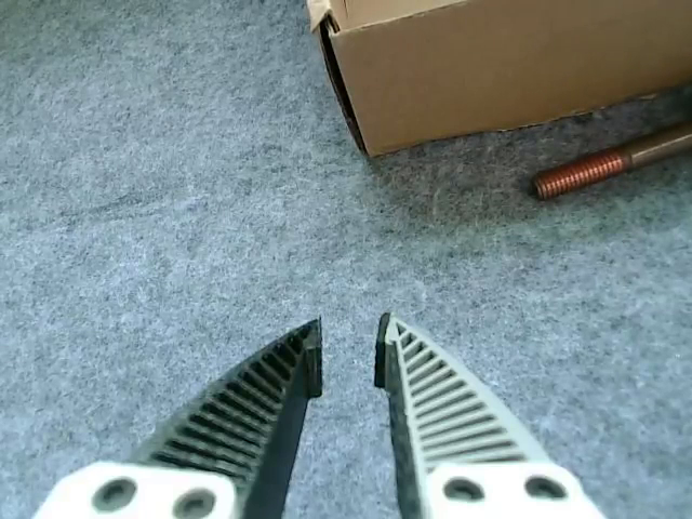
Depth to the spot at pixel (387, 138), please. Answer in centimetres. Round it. 17 centimetres
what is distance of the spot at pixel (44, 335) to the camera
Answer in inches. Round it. 8 inches
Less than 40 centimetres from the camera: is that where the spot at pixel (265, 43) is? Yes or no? yes
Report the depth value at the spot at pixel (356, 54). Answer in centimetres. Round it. 14 centimetres
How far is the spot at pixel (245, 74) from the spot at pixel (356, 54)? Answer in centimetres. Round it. 10 centimetres
